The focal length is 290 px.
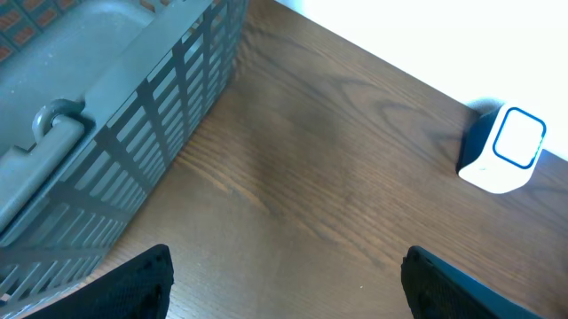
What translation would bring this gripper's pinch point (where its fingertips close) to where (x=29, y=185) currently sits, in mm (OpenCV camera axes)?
(-113, -22, 31)

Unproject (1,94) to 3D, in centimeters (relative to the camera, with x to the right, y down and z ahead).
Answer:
(-34.4, -7.9, 34.5)

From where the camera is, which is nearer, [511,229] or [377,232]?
[377,232]

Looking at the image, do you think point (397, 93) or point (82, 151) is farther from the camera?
point (397, 93)

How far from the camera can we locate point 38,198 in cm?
13.6

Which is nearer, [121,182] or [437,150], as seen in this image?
[121,182]

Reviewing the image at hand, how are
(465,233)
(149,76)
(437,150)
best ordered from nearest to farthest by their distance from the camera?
(149,76) → (465,233) → (437,150)

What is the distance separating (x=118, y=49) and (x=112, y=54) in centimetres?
1.2

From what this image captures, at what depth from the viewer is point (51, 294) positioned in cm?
22.3

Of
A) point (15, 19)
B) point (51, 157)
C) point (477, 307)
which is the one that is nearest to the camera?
point (477, 307)

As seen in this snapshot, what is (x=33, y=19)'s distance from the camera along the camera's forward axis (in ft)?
1.145

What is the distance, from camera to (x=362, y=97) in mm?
498

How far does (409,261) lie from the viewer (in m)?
0.092

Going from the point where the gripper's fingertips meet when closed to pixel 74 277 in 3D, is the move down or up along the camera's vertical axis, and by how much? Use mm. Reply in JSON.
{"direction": "down", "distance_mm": 69}

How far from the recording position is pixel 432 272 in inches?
3.04

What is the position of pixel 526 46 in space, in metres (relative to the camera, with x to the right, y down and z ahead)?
(0.350, -0.165, 0.415)

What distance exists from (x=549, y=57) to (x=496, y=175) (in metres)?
0.184

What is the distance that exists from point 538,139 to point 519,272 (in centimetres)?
21.2

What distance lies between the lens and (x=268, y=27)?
0.501m

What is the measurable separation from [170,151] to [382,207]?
0.310 metres

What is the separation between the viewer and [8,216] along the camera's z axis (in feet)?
0.405

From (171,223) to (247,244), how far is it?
0.328 ft

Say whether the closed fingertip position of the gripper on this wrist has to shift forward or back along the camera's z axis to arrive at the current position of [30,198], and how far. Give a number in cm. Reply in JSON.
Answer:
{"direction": "forward", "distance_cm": 3.8}

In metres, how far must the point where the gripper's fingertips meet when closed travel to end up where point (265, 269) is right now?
0.301

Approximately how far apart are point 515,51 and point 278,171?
0.397 meters

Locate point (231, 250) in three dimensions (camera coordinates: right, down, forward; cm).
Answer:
(-7.1, 11.7, 37.3)

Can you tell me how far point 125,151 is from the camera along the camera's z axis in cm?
19.8
